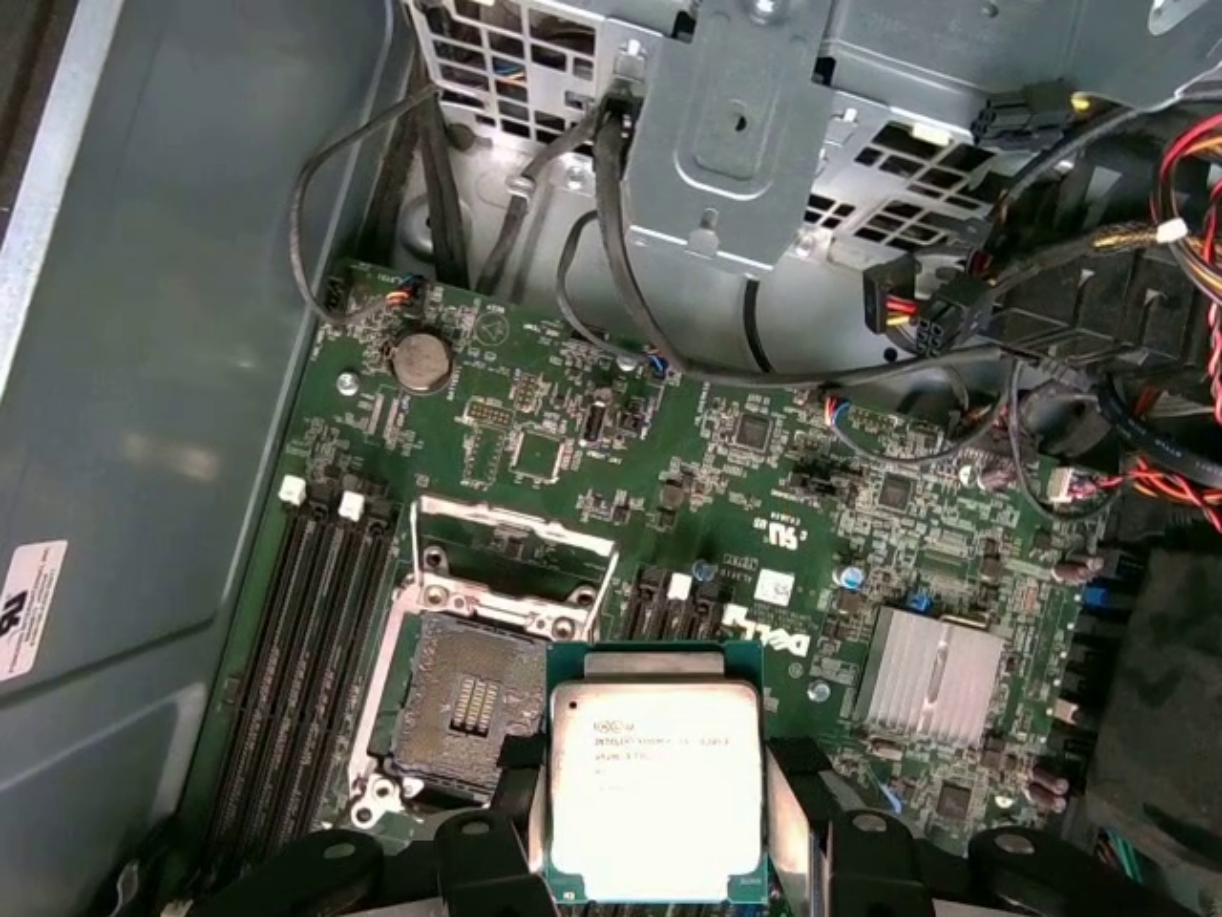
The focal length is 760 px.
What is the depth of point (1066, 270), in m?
0.210
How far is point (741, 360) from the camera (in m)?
0.293
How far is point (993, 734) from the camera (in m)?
0.283
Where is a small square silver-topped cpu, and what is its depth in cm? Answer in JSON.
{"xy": [655, 759], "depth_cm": 14.6}
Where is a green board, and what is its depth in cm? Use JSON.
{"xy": [499, 438], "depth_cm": 27.4}
